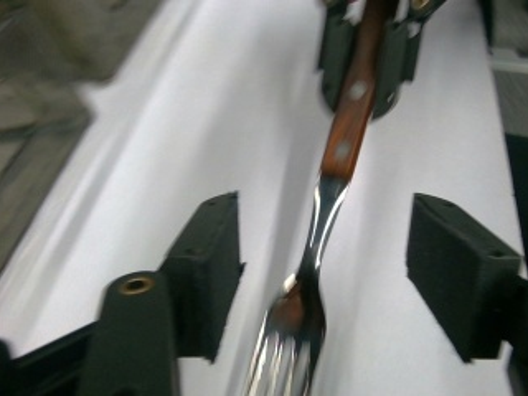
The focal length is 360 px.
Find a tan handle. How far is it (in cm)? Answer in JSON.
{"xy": [355, 104], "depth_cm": 14.8}
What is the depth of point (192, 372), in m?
0.16
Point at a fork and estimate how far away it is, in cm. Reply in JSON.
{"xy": [292, 330], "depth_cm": 13.0}
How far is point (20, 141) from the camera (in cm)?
18.4
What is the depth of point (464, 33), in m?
0.27
